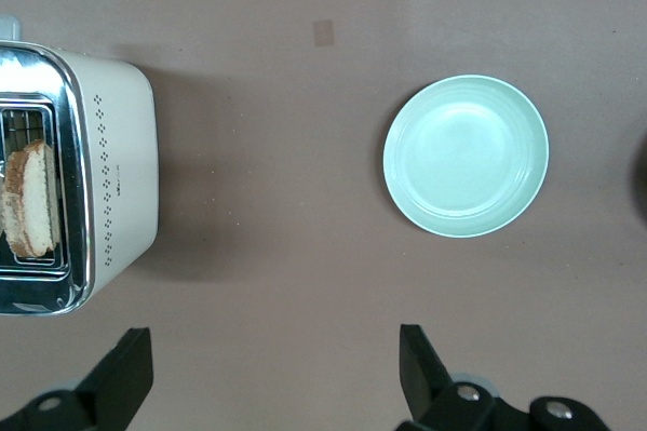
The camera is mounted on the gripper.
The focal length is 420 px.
- Relative to the gripper in the camera image, which side does the toaster occupy, right or left?
1: left
2: right
- 1
- Viewing the camera frame through a mirror by mistake, on which side of the gripper would the toaster seem to be, left or right?
1: right
2: left
- 1
